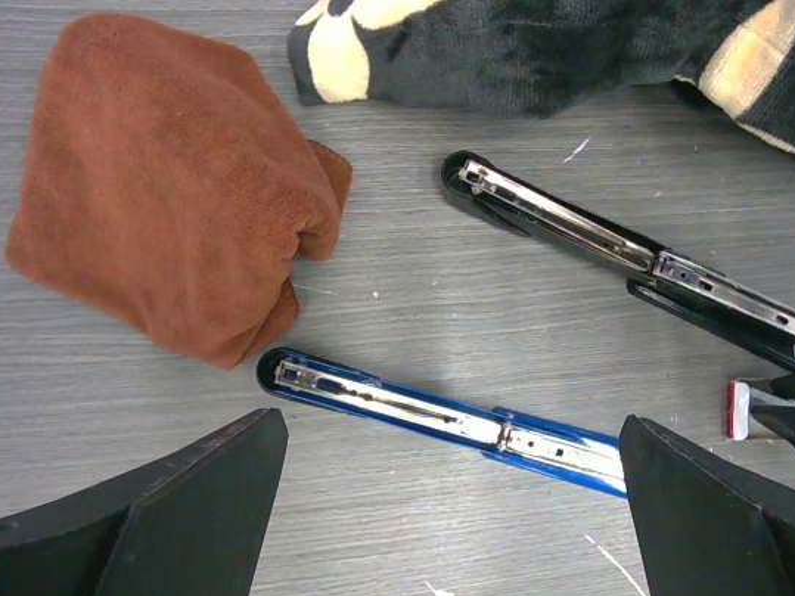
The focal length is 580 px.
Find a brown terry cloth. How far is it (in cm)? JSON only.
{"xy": [179, 191], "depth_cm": 26.0}
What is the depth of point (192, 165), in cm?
25.3
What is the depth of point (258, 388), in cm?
33.8
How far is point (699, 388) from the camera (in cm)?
38.1
